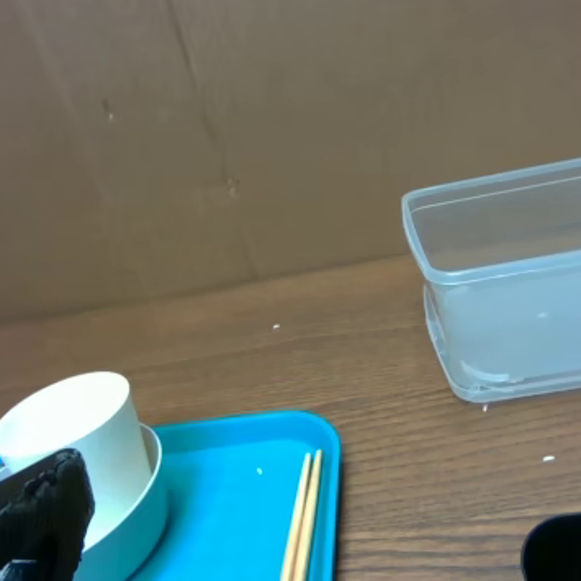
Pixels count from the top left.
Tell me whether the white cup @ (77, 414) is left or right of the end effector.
Left
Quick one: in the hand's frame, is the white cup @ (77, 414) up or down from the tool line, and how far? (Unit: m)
Down 0.129 metres
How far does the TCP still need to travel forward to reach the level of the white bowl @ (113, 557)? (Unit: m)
0.124 metres
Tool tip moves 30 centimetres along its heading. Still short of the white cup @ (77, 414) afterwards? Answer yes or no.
No
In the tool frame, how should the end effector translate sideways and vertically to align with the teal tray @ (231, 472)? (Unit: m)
Left 0.076 metres and down 0.195 metres
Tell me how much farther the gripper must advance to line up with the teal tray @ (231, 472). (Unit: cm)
20.3 centimetres
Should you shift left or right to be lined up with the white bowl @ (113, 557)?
Left
